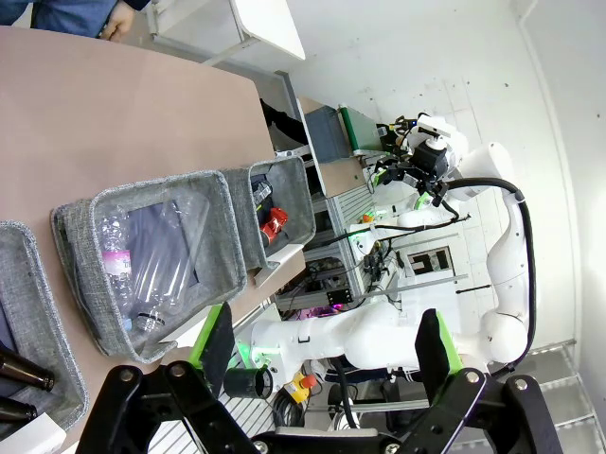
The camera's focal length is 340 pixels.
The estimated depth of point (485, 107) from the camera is 2.759 m.
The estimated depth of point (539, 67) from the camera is 2.384 m.
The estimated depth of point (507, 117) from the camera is 2.699 m.
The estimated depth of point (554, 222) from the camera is 2.735 m.
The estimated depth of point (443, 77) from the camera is 2.828 m.
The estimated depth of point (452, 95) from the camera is 2.850 m.
